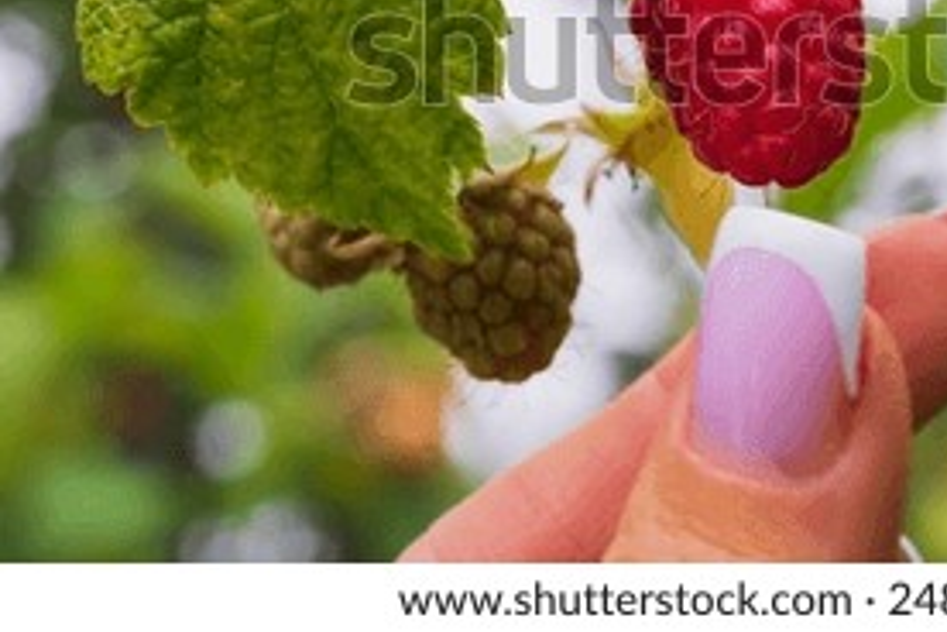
What gripper opening do I need for the unripe green raspberry seen at [502, 279] (cm)?
1.5 cm.
Estimate the distance from the camera to the ripe raspberry on stem seen at [756, 29].
[a] 43.0 cm
[b] 29.3 cm
[c] 20.0 cm
[d] 63.1 cm
[b] 29.3 cm
How long would a straight line from the ripe raspberry on stem seen at [756, 29] to the unripe green raspberry seen at [502, 279] be?
[a] 2.7 cm
[b] 4.7 cm
[b] 4.7 cm
